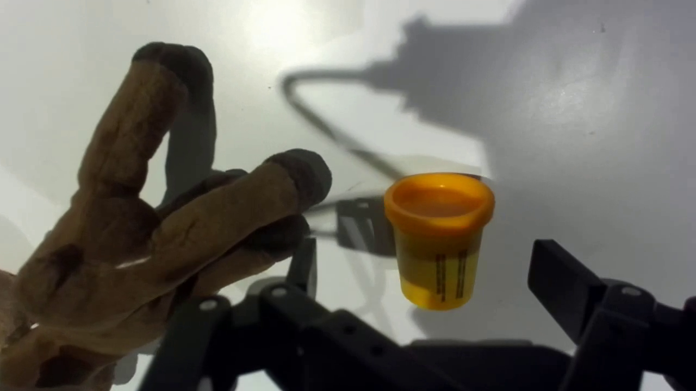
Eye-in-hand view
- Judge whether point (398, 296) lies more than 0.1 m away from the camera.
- Yes.
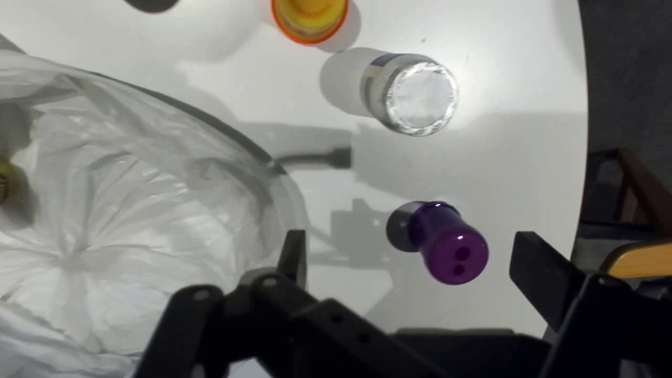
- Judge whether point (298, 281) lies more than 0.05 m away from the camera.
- Yes.
